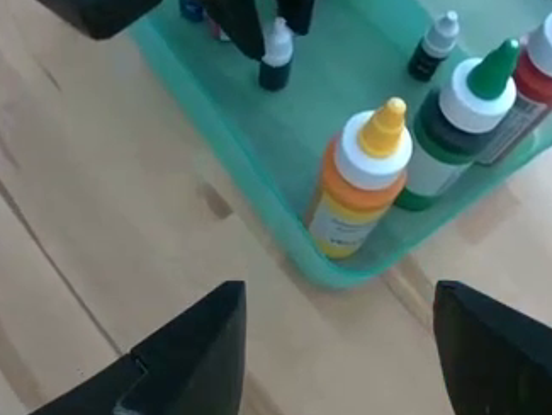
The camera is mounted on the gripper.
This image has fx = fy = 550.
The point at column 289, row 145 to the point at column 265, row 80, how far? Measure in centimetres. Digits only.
4

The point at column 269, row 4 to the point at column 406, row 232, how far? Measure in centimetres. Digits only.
16

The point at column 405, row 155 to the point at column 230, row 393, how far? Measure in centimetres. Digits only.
13

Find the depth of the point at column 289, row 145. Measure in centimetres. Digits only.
31

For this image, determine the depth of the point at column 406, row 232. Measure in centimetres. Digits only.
29

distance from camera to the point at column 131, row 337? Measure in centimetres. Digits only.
26

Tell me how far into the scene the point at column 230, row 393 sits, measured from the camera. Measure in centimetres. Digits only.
9

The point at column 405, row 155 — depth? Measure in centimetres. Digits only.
19

